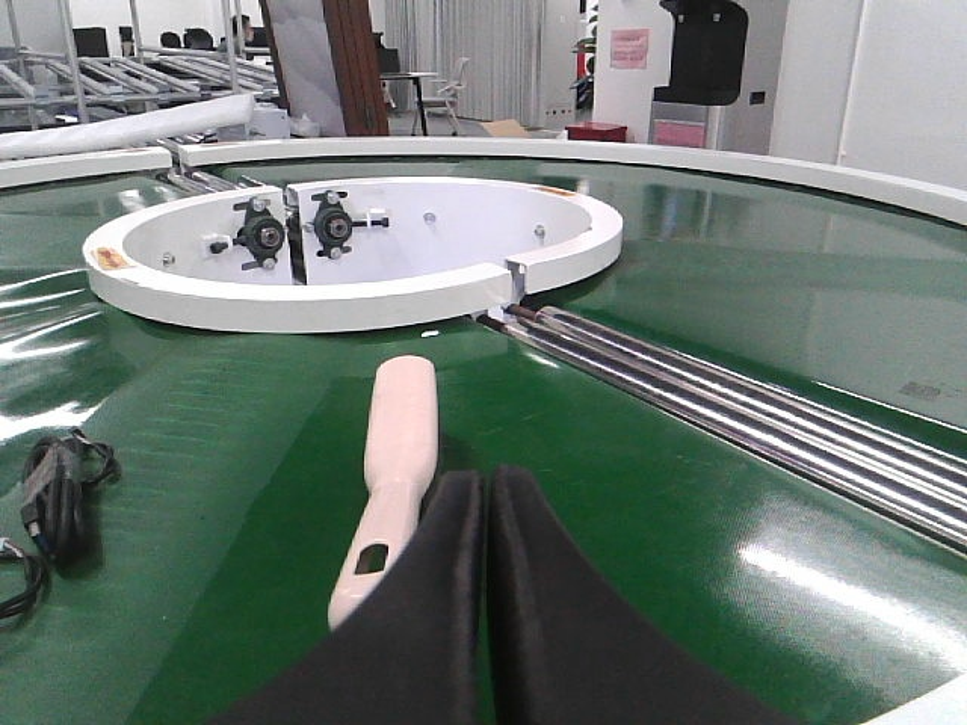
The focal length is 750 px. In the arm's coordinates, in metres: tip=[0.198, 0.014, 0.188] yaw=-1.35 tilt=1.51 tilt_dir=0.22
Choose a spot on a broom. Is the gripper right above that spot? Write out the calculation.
Broom: at (396, 455)
Going straight down, the gripper lands: below the image
Offset right in the image ≈ -0.040 m
Offset up in the image ≈ 0.215 m
Image right, in the arm's axes = (cos(yaw), sin(yaw)) = (cos(-1.35), sin(-1.35)) = (0.219, -0.976)
Image up, in the arm's axes = (-sin(yaw), cos(yaw)) = (0.976, 0.219)
Move = offset right × image right + offset up × image up = -0.040 × (0.219, -0.976) + 0.215 × (0.976, 0.219) = (0.201, 0.086) m
Target = tip + move = (0.198, 0.014) + (0.201, 0.086) = (0.399, 0.100) m
Distance to move = √(0.201² + 0.086²) = 0.219 m
Lined up (within 0.02 m)? 0.219 ≥ 0.02, so no
